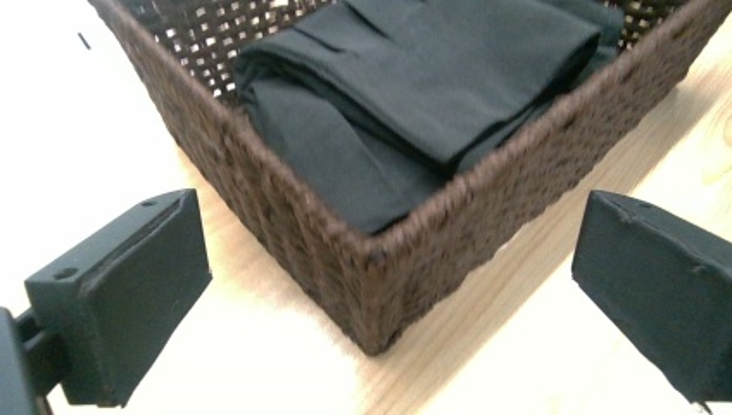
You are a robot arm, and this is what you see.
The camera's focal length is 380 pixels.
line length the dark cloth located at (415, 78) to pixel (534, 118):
3.7 inches
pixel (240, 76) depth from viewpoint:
11.8 inches
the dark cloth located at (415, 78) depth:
11.2 inches
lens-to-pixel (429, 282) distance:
7.1 inches
